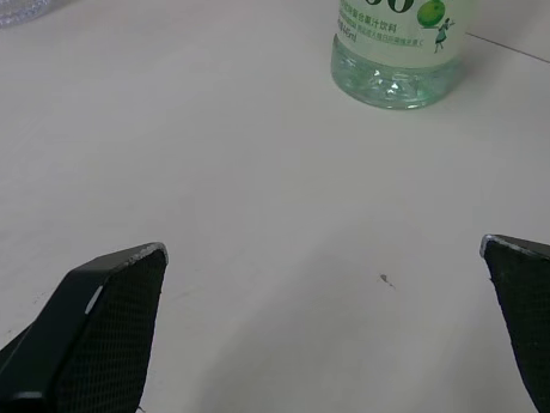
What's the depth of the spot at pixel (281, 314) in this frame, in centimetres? Around 15.2 cm.
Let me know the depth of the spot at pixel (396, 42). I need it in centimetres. Around 20.7 cm.
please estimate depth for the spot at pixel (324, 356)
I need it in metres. Around 0.142 m.
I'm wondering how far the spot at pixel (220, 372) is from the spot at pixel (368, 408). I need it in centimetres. Around 4.4 cm.
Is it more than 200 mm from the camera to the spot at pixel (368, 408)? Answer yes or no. No.
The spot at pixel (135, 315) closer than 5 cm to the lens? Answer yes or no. No.
